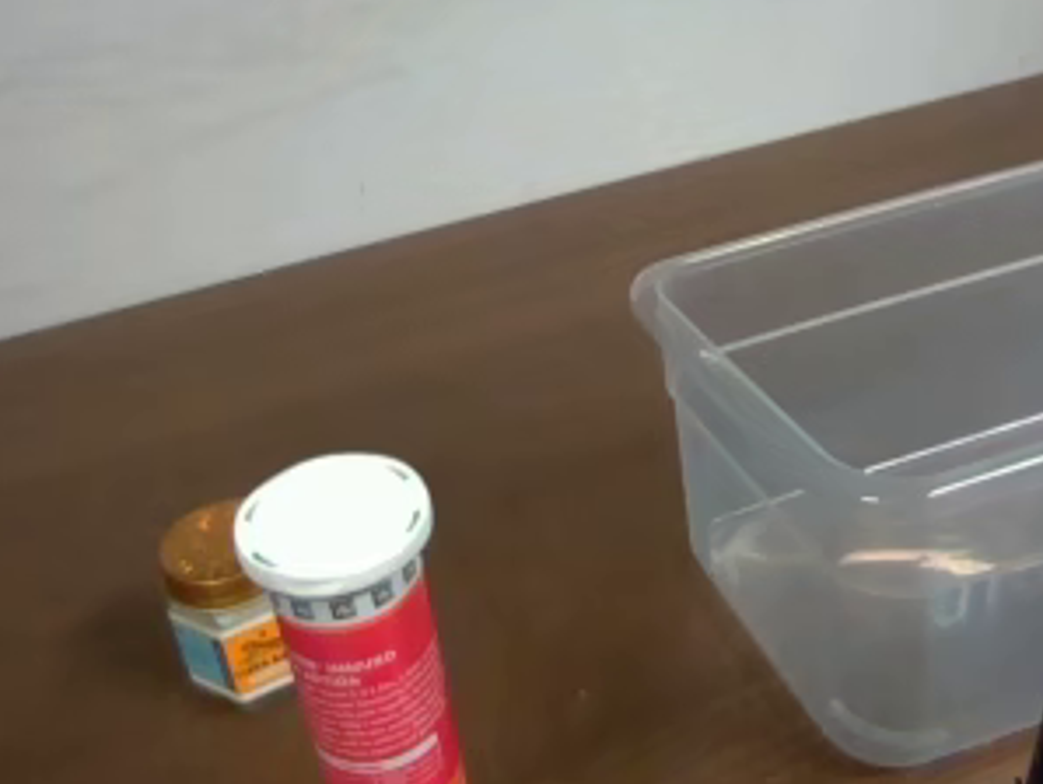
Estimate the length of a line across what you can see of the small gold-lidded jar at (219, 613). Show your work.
Physical size ≈ 5.9 cm
Edge pixels: (187, 516), (249, 702)
Size in the image = √((249 - 187)² + (702 - 516)²) = 196 px
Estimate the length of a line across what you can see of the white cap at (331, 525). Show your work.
Physical size ≈ 3.1 cm
Edge pixels: (240, 548), (427, 501)
Size in the image = √((427 - 240)² + (548 - 501)²) = 193 px
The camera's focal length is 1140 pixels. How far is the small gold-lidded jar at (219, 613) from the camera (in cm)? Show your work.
Depth = focal length · physical size / size in the image = 1140 · 5.9 / 196 = 34.3 cm
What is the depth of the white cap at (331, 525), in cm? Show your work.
Depth = focal length · physical size / size in the image = 1140 · 3.1 / 193 = 18.3 cm
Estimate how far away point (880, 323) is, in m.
0.36
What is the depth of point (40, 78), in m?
0.56
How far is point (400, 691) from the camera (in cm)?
18.6
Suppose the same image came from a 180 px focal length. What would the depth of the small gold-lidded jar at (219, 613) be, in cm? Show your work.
Depth = focal length · physical size / size in the image = 180 · 5.9 / 196 = 5.4 cm
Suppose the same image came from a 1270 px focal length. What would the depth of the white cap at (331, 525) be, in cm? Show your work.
Depth = focal length · physical size / size in the image = 1270 · 3.1 / 193 = 20.4 cm
